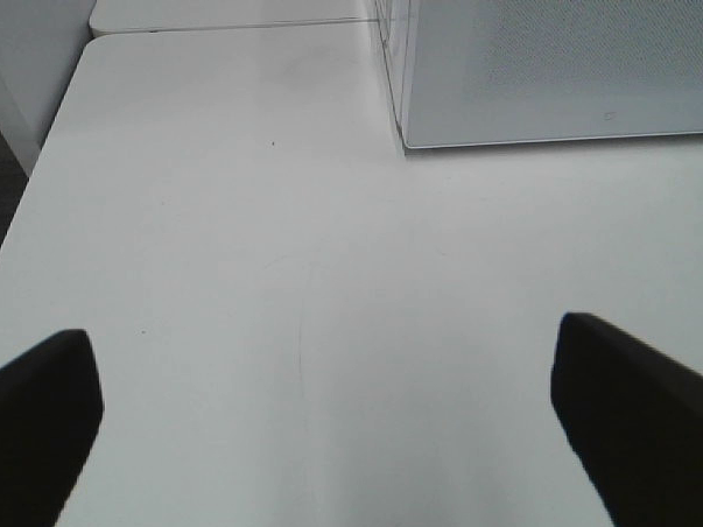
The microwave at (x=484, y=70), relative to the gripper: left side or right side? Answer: Going by the photo, right.
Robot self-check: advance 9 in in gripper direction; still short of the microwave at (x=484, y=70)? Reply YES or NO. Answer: YES
